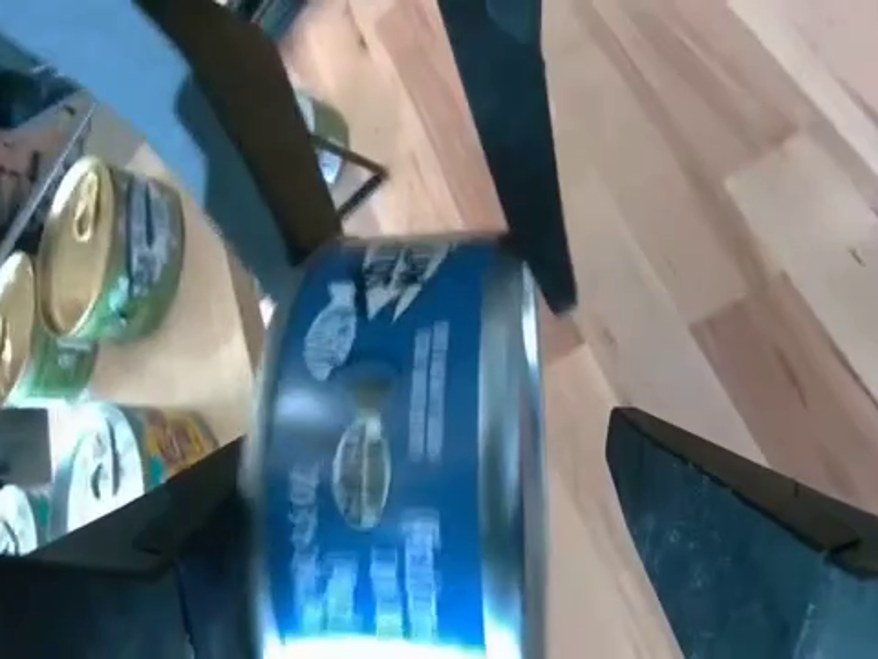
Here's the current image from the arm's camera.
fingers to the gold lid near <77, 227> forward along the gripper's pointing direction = 17 cm
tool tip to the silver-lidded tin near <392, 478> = 4 cm
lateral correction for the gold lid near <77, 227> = left
